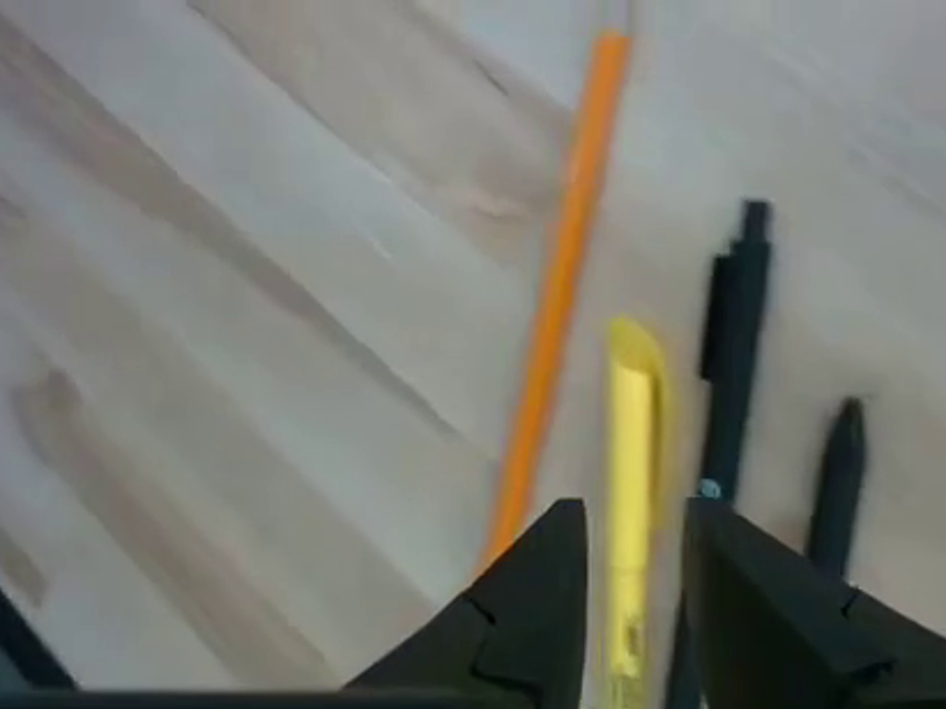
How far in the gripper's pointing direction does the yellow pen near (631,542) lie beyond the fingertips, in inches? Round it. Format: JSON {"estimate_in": 3}
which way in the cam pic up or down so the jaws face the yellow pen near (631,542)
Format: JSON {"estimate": "down"}
